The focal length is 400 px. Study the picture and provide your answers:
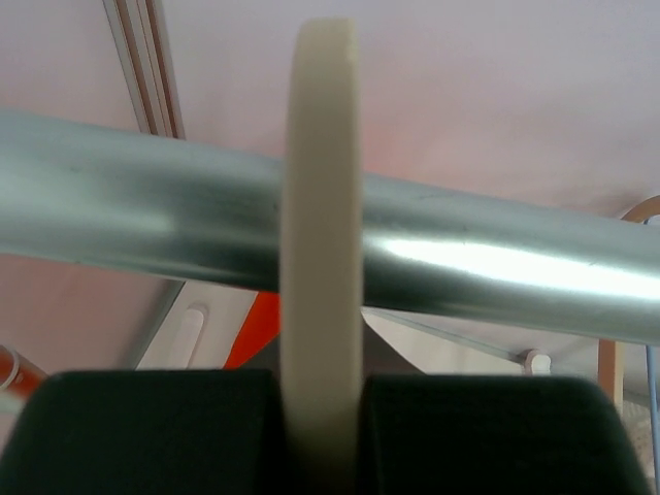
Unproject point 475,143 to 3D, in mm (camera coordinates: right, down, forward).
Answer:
(123, -92, 346)

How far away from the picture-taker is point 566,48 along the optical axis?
270 mm

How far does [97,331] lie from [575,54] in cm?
50.7

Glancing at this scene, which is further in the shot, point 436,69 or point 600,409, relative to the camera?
point 436,69

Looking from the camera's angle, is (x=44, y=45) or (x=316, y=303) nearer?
(x=316, y=303)

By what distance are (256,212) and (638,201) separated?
394mm

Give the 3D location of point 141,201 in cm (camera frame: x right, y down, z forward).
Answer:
(-3.5, -0.9, 7.3)

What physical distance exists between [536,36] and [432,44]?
0.226ft

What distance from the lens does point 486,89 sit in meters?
0.31

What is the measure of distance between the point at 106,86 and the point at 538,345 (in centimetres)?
62.6

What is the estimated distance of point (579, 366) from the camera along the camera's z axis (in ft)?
2.01

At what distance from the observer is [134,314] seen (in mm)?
524

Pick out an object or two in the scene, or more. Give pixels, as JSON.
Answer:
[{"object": "rail", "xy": [495, 268]}]

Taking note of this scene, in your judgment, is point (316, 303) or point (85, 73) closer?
point (316, 303)

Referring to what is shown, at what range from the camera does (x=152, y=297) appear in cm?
56.2

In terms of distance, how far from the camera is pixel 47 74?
0.27 metres

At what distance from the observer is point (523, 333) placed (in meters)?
0.58

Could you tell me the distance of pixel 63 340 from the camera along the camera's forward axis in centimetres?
37.9
